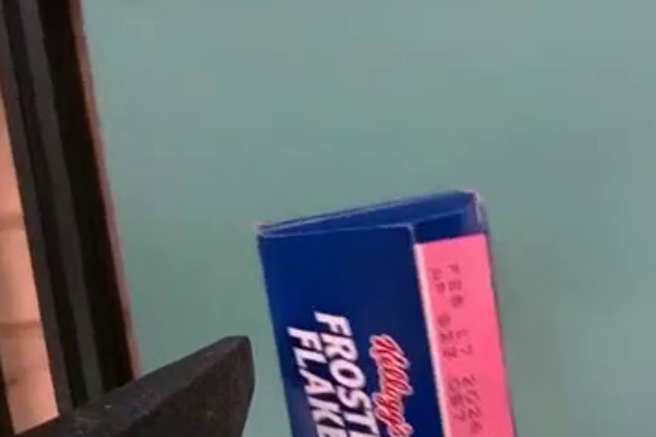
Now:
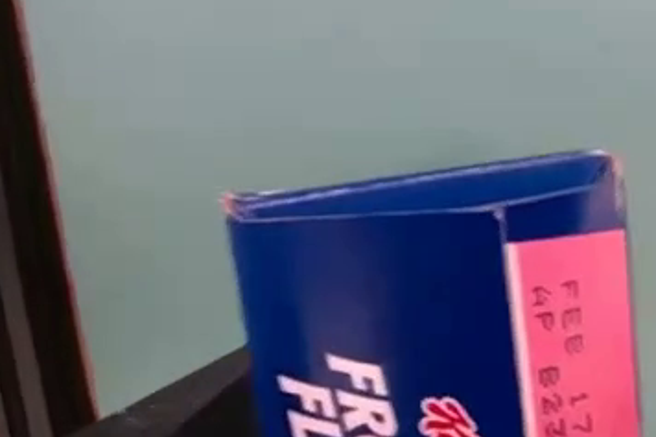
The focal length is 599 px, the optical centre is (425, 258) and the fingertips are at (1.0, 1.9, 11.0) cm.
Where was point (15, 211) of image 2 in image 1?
[85, 250]
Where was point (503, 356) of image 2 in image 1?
[416, 309]
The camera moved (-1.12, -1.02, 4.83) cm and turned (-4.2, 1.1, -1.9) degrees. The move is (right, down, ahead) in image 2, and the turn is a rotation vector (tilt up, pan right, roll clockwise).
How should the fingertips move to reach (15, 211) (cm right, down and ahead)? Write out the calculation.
Match in image 1: (85, 250)
Lens distortion: small
Without the rotation = (85, 250) rotated by (4.2, -1.1, 1.9) degrees = (69, 194)
Parallax in x = 69 - 15 = 54 px
Pixels from centre = 69 - 425 = -356 px
Depth = (focal length · move right - pixels from centre · move ahead) / parallax = (599 · (-1.12) - (-356) · 4.83) / 54 = (-670.88 - (-1719.48)) / 54 = 1048.6 / 54 = 19.4 cm
Right of the camera ≈ -13.5 cm
Down from the camera ≈ -1.6 cm
From the fingertips = (right, down, depth) - fingertips = (-13.5, -1.6, 19.4) - (1.0, 1.9, 11.0) = (-14.5, -3.5, 8.4) cm
If I closed now, would that point be between the fingertips? no
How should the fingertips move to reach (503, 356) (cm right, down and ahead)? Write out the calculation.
Match in image 1: (416, 309)
Lens distortion: small
Without the rotation = (416, 309) rotated by (4.2, -1.1, 1.9) degrees = (404, 264)
Parallax in x = 404 - 503 = -99 px
Pixels from centre = 404 - 425 = -21 px
Depth = (focal length · move right - pixels from centre · move ahead) / parallax = (599 · (-1.12) - (-21) · 4.83) / (-99) = (-670.88 - (-101.43)) / (-99) = -569.45 / (-99) = 5.8 cm
Right of the camera = (x - centre x) · depth / focal length = (503 - 425) · 5.8 / 599 = 0.8 cm
Down from the camera = (y - centre y) · depth / focal length = (356 - 258) · 5.8 / 599 = 0.9 cm
From the fingertips = (right, down, depth) - fingertips = (0.8, 0.9, 5.8) - (1.0, 1.9, 11.0) = (-0.2, -1.0, -5.2) cm
If I closed now, would that point be between the fingertips? no
